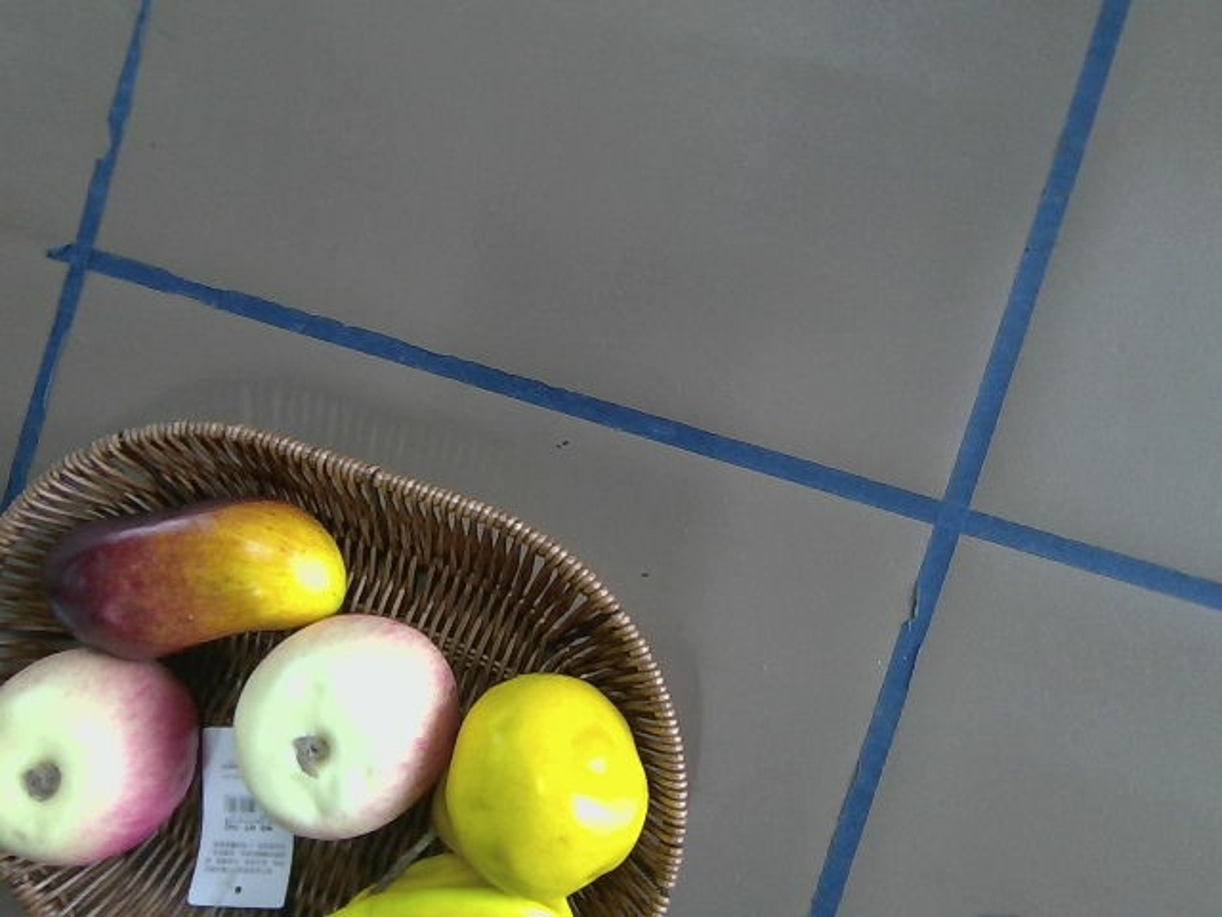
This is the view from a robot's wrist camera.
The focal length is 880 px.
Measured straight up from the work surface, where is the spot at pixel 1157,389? 0.0 centimetres
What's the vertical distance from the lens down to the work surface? 36.5 centimetres
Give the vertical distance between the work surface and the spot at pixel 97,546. 6.1 centimetres
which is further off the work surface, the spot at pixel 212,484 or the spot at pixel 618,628 The spot at pixel 618,628
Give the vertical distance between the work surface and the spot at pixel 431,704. 5.6 centimetres
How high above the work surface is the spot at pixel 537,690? 5.4 centimetres
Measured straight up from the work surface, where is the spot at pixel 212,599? 6.1 centimetres
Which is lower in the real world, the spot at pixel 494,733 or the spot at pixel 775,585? The spot at pixel 775,585
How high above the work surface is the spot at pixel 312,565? 4.7 centimetres
